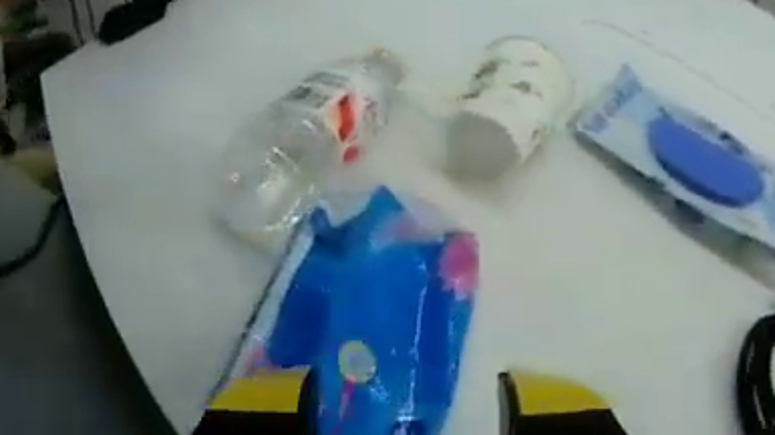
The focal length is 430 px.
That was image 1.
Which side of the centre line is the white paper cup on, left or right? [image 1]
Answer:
right
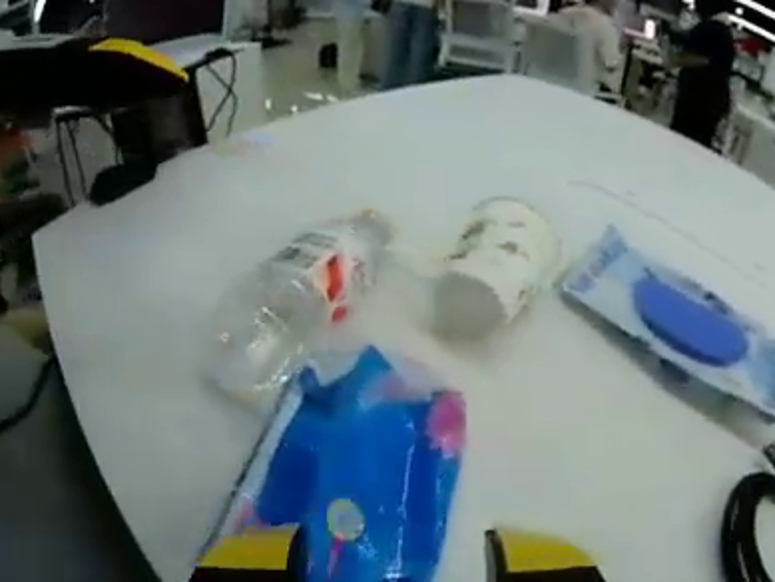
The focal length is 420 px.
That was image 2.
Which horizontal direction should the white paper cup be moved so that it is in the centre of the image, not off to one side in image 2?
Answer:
left
